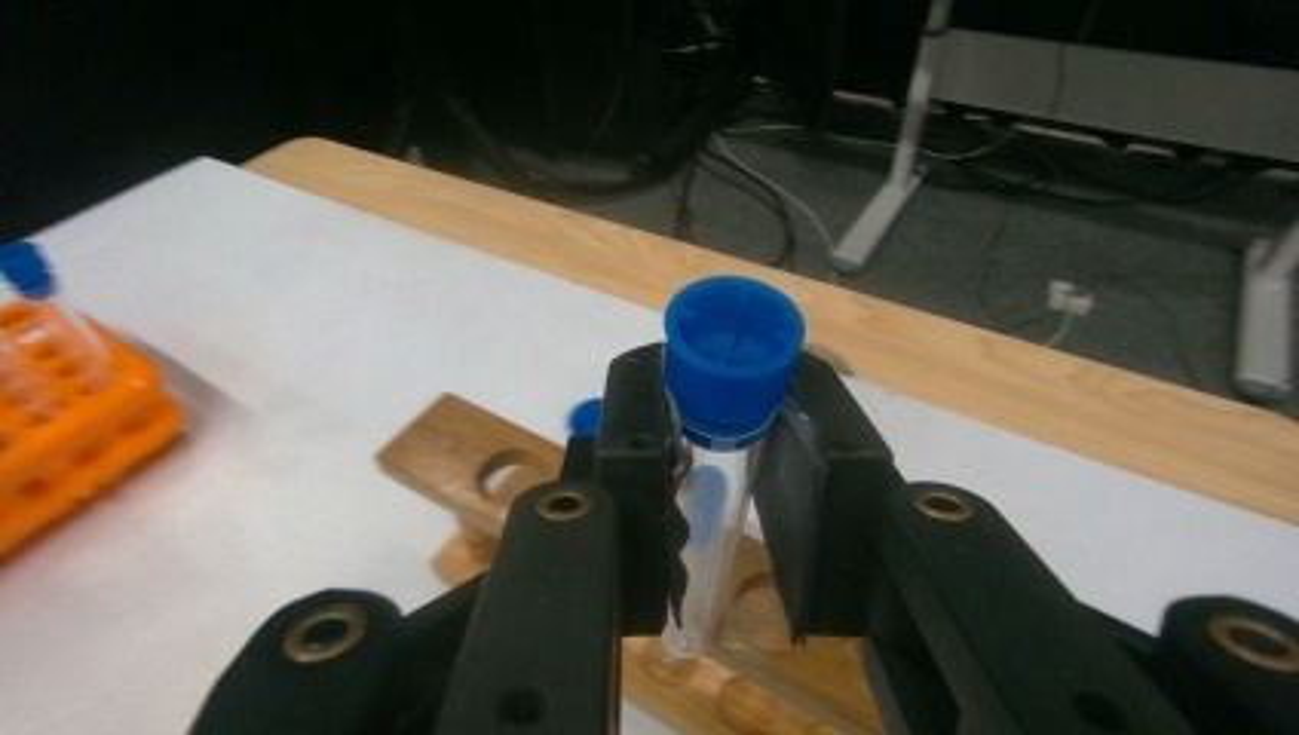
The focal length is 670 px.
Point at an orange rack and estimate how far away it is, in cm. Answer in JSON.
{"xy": [87, 418], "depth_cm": 29.5}
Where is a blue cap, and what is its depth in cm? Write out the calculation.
Location: (733, 323)
Edge pixels: (666, 361), (791, 361)
Span in the image = 791 - 666 = 125 px
True span: about 1.3 cm
Depth = focal length * true span / span in the image = 670 * 1.3 / 125 = 7.0 cm
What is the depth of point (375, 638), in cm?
5.4
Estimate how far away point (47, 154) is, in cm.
96.2
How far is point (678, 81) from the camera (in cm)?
171.0
